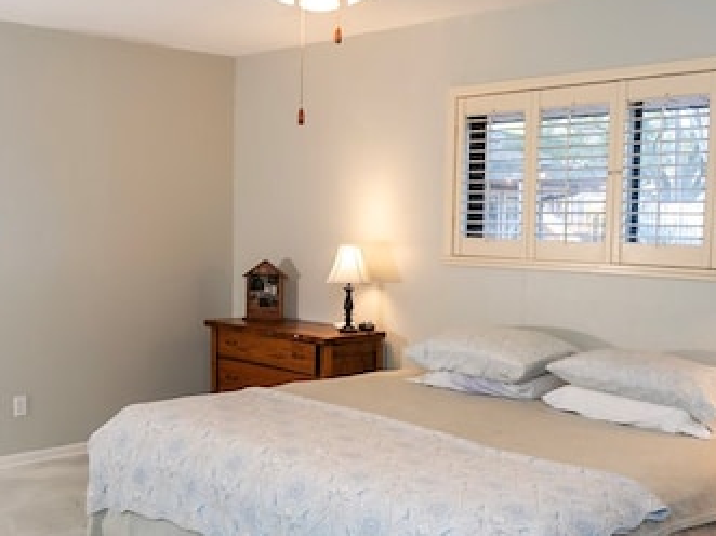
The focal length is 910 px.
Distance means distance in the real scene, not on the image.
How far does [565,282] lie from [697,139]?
2.68ft

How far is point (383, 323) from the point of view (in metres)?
4.95

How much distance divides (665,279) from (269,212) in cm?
253

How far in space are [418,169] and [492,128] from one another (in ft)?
1.58

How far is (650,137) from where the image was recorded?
390 cm

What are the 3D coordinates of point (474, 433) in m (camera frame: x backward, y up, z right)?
(-3.09, -0.56, 0.39)

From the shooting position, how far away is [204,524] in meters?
2.86

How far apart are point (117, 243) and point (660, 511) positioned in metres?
3.54

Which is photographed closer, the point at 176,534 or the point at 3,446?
the point at 176,534

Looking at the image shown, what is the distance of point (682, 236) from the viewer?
150 inches

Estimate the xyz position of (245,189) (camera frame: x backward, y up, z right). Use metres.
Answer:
(-5.72, 0.49, -0.71)

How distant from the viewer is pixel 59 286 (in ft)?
16.1

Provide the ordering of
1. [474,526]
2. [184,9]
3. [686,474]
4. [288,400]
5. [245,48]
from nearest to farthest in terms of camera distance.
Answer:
1. [474,526]
2. [686,474]
3. [288,400]
4. [184,9]
5. [245,48]

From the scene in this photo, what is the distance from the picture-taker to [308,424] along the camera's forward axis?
3.10 m

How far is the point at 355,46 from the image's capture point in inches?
198

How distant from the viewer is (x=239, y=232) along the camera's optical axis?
5778 millimetres

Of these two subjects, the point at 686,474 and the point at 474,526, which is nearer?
the point at 474,526

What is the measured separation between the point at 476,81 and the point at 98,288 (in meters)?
2.36

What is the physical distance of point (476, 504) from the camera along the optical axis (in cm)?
231

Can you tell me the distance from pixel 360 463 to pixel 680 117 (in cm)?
210

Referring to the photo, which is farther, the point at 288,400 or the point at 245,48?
the point at 245,48

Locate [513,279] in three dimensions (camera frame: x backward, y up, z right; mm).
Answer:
(-4351, -58, 726)

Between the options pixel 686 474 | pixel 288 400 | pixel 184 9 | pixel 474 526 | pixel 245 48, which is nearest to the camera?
pixel 474 526
